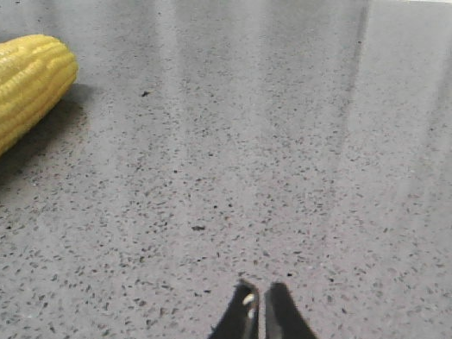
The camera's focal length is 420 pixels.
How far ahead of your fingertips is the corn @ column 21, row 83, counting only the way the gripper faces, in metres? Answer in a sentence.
Ignoring sideways offset, the corn @ column 21, row 83 is ahead of the fingertips along the approach axis by 0.146 metres.

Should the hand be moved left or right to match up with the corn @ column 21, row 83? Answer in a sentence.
To bring the tool in line with the corn @ column 21, row 83, nudge it left.

